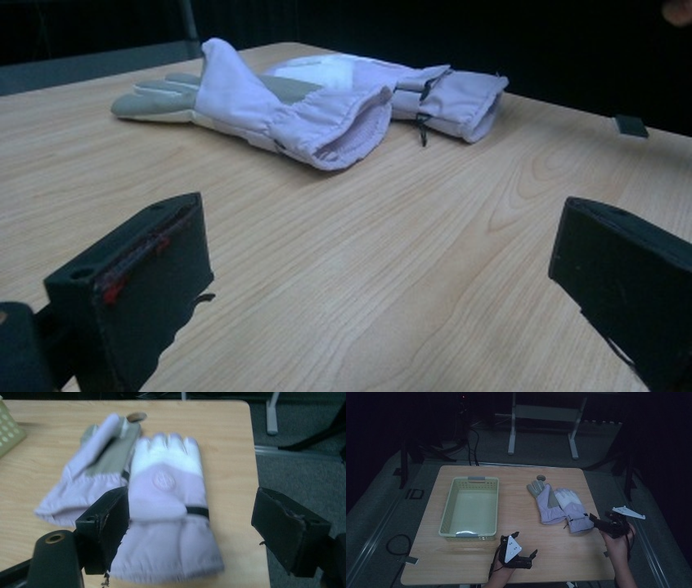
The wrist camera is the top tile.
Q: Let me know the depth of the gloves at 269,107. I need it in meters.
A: 0.269
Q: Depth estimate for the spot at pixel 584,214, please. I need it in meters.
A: 0.078
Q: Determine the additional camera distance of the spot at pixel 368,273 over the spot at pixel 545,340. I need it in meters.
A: 0.029
